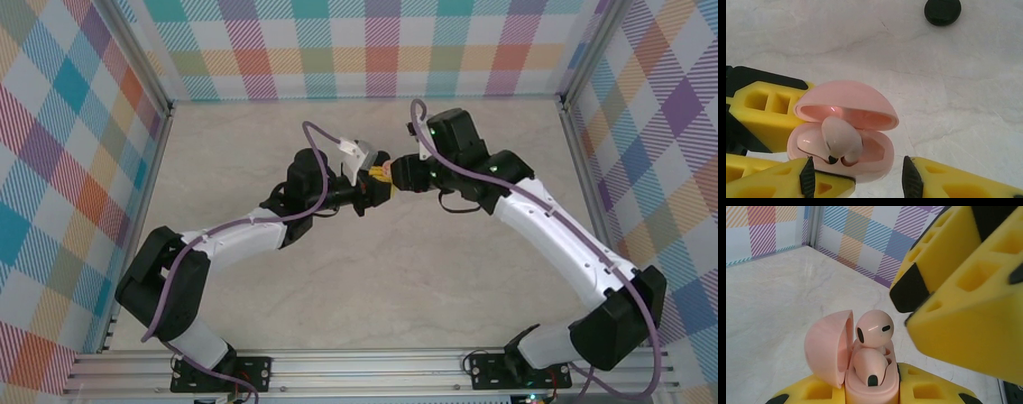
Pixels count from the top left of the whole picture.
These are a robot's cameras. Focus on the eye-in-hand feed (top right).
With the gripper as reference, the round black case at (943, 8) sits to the right.
